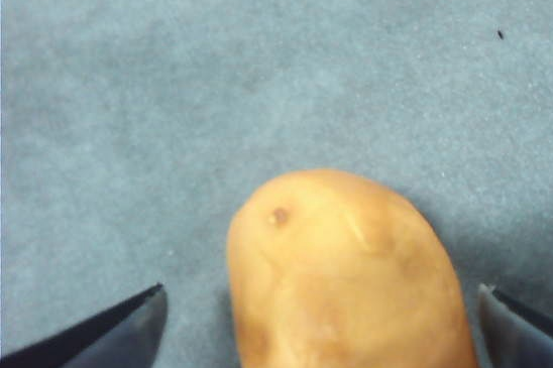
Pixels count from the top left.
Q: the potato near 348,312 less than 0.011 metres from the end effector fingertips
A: No
